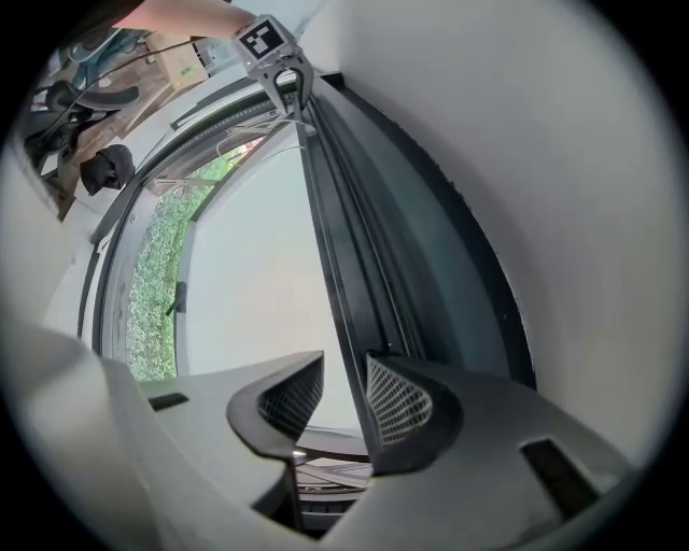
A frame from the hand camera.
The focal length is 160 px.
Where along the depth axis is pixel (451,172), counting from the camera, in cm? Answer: 15.6 cm
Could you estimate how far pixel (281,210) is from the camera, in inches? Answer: 13.8 in
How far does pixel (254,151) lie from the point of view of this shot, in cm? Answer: 45.1 cm
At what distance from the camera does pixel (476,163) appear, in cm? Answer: 12.5 cm
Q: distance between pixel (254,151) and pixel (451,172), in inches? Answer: 24.3 in
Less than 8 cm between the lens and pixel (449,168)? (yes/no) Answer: no
